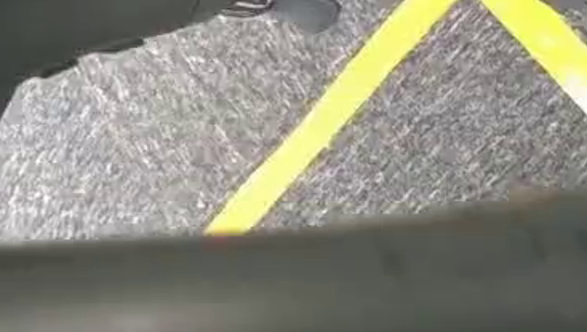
Q1. Work out how far pixel [141, 94] is from the camera's viewpoint. (Unit: mm) Format: JSON
A1. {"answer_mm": 878}

Q2. Work out how far pixel [328, 88] is from the camera's viewpoint. (Unit: mm) Format: JSON
A2. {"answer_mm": 736}

Q3. Work out how far pixel [135, 165] is from the camera's viewpoint. (Unit: mm) Format: JSON
A3. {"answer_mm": 882}

Q4. Work out how far pixel [480, 182] is from the camera's viewpoint. (Unit: mm) Format: JSON
A4. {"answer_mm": 644}

Q5. Work out how far pixel [472, 128] is from the camera's viewpoint. (Unit: mm) Format: JSON
A5. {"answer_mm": 648}

Q6. Work out how far pixel [419, 55] is from the camera's viewpoint. (Unit: mm) Format: JSON
A6. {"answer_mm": 680}

